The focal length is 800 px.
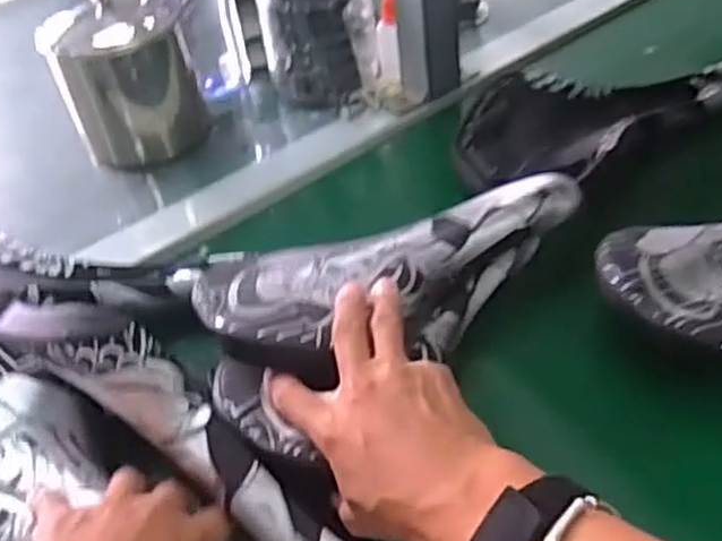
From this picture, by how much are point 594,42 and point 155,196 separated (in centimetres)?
47.6

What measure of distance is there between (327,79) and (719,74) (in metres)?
0.335

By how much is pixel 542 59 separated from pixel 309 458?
54.9cm

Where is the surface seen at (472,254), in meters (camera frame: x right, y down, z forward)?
(0.070, -0.010, 0.497)

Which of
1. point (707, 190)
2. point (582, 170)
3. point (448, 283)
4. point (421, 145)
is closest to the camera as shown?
point (448, 283)

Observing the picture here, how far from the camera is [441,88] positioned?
27.37 inches

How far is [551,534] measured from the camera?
0.943 feet

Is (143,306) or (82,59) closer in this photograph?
(143,306)

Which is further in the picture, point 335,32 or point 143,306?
point 335,32

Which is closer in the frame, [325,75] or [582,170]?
[582,170]

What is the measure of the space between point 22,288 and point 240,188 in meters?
0.281

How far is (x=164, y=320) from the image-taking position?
21.05 inches

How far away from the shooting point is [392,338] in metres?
0.406

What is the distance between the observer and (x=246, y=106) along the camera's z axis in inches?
30.18

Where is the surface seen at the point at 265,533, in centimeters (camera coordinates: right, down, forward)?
(-4.5, 12.4, 38.4)

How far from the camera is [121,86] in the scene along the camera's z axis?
2.120ft

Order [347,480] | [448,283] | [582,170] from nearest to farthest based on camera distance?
[347,480] → [448,283] → [582,170]

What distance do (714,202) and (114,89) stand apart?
521 millimetres

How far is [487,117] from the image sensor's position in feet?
2.079

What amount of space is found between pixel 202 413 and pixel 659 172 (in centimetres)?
48.6

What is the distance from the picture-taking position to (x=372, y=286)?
0.460 m

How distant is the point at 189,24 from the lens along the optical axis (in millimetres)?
738

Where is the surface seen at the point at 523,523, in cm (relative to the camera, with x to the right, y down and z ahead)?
(6.0, 9.3, 29.6)
